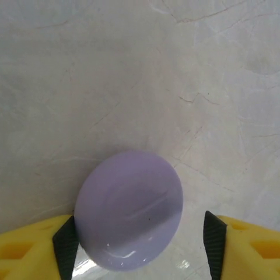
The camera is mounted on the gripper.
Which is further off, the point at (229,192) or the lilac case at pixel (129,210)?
point at (229,192)
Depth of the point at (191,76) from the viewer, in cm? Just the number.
12.0
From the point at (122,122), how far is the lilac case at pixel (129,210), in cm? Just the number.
3.8
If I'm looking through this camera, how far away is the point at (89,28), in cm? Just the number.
8.8
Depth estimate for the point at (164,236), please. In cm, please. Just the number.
9.6
